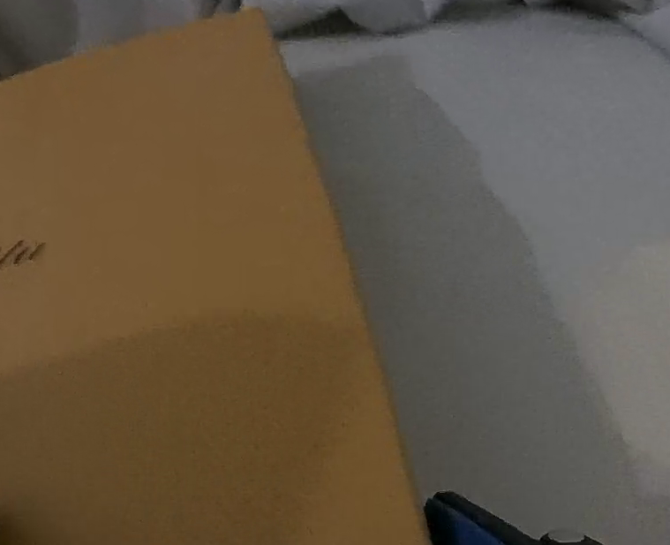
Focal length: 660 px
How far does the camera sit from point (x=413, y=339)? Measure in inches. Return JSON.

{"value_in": 8.5}

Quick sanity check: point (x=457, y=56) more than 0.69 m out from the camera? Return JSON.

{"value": false}

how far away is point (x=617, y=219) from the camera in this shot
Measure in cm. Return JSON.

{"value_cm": 23.9}

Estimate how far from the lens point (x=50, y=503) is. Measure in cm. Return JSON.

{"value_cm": 12.1}

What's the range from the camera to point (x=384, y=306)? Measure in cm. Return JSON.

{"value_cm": 22.6}

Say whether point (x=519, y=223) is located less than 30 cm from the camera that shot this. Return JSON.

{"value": true}

